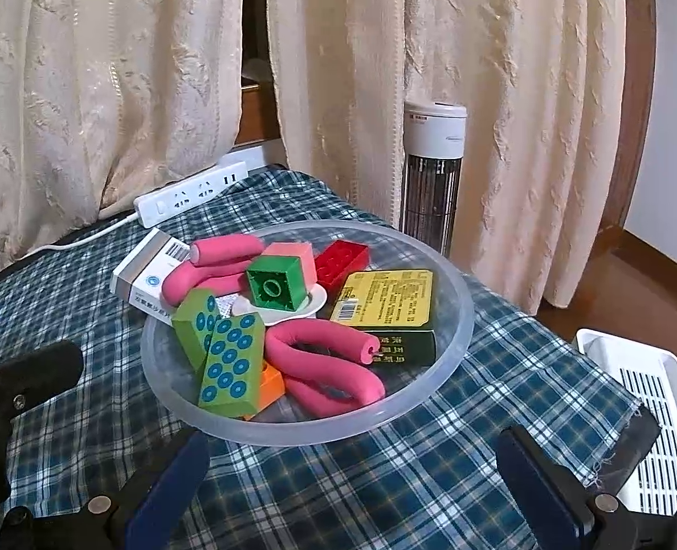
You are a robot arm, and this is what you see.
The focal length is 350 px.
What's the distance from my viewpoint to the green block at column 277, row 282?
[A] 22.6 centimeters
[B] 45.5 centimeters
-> A
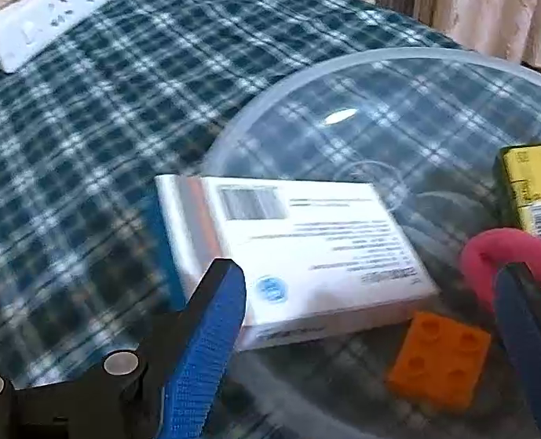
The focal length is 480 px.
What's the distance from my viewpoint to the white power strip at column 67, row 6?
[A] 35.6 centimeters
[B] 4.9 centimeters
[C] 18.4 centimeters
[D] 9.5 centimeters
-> A
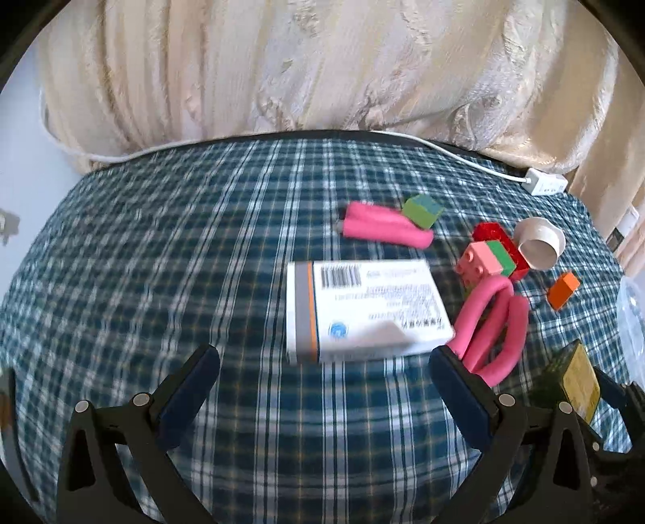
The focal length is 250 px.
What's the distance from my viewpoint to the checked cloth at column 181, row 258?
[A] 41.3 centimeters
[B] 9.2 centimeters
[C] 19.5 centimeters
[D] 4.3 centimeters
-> C
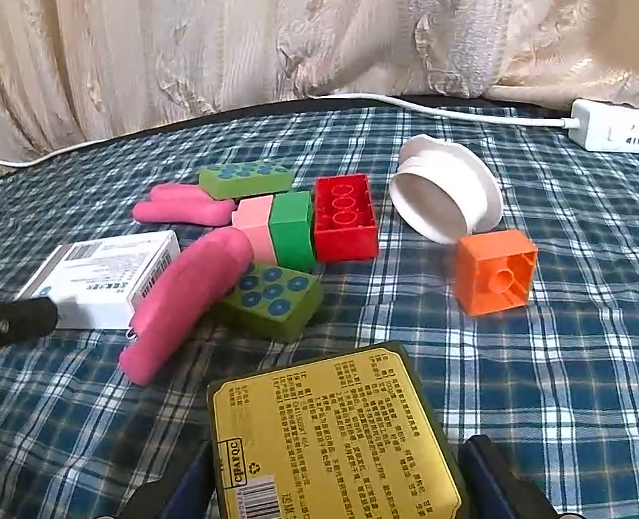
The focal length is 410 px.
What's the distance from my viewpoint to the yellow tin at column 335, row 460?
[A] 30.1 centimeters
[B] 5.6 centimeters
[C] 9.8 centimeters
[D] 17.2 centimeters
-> C
